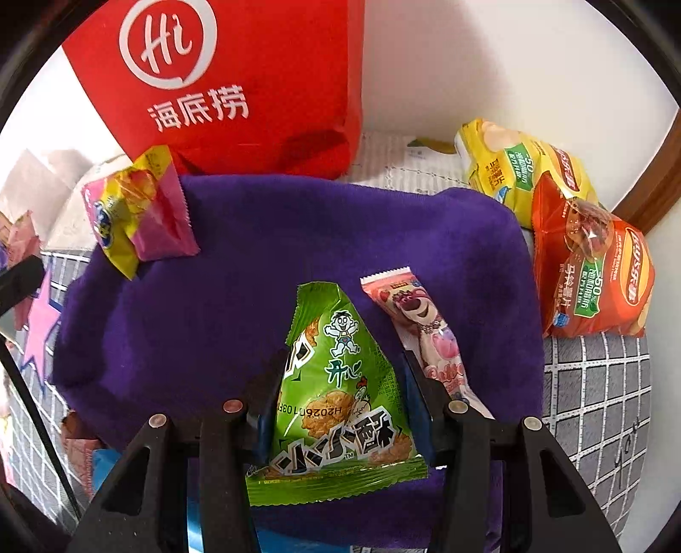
nearest to cam (pixel (238, 369)|the green snack packet near (341, 383)) = the green snack packet near (341, 383)
the pink bear wrapper near (426, 328) depth estimate = 0.13 m
pixel (425, 507) depth from viewpoint = 0.11 m
depth reading for pixel (310, 182) = 0.17 m
camera-to-pixel (372, 200) distance = 0.16 m
